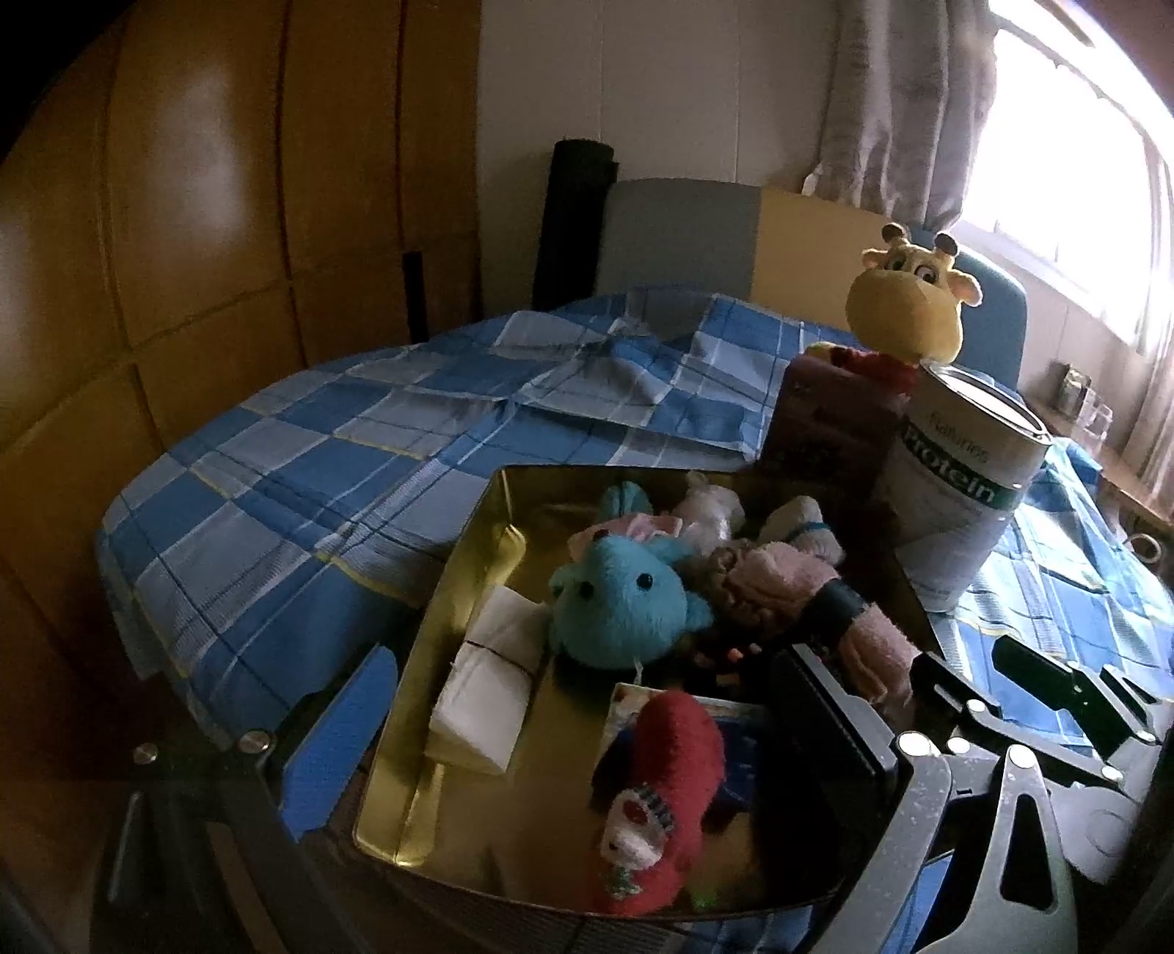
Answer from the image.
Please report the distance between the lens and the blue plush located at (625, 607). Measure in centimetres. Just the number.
21.7
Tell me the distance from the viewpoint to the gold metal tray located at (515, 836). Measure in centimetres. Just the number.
16.9
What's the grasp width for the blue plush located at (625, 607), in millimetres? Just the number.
74
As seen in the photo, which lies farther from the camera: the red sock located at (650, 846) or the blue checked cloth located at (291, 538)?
blue checked cloth
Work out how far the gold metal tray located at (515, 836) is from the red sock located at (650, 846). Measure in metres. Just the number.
0.077
